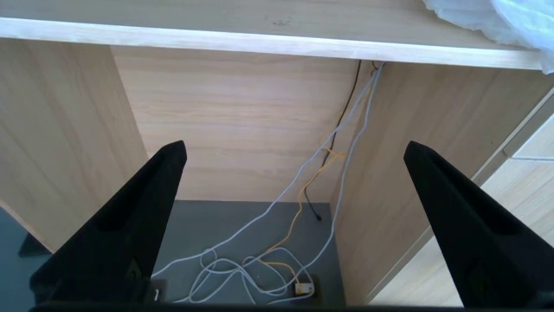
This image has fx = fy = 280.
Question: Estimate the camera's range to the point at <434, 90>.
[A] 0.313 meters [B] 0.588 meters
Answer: B

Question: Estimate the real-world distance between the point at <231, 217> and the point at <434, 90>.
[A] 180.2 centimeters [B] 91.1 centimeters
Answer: B

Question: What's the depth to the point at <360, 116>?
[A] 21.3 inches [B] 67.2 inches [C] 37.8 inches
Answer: C

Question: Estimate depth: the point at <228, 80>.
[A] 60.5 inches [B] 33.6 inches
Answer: B

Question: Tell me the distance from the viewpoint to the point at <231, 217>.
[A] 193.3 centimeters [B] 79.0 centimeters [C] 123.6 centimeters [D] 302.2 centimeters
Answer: C

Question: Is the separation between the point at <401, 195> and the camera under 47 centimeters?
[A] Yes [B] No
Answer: B

